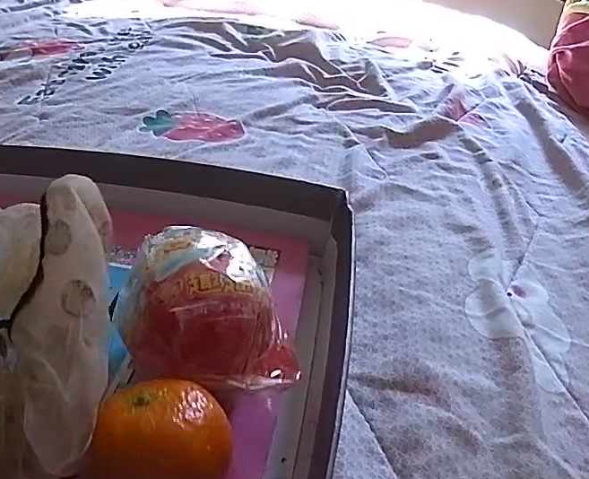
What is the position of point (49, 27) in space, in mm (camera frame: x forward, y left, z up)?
(616, 287, 283)

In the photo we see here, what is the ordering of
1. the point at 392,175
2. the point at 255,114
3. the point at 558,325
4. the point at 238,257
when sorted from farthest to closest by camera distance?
1. the point at 255,114
2. the point at 392,175
3. the point at 558,325
4. the point at 238,257

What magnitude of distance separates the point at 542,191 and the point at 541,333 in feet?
0.624

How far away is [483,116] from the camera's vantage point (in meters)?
0.531

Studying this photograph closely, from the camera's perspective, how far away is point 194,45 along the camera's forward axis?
589 millimetres

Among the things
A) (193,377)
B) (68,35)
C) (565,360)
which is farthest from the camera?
(68,35)

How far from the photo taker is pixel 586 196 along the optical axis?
1.316 feet

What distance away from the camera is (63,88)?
1.446 ft

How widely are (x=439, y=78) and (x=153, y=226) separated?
18.67 inches

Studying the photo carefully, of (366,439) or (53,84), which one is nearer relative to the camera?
(366,439)

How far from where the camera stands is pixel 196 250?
0.169 meters

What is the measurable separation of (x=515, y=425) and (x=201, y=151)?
0.859 ft

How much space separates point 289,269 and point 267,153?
15.1cm

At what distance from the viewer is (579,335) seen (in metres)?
0.270

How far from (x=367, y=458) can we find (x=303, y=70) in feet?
1.488

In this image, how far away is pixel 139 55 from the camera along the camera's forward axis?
0.531 meters

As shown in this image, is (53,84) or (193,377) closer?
(193,377)

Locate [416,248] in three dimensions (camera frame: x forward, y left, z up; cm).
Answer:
(30.0, -6.7, -0.3)

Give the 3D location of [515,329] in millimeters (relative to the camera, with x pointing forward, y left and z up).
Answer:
(245, -106, -37)

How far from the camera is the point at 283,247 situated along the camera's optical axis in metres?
0.267

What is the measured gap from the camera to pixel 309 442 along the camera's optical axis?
15.5 cm

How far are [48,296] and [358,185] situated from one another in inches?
10.23

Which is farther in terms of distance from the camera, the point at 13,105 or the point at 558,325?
the point at 13,105
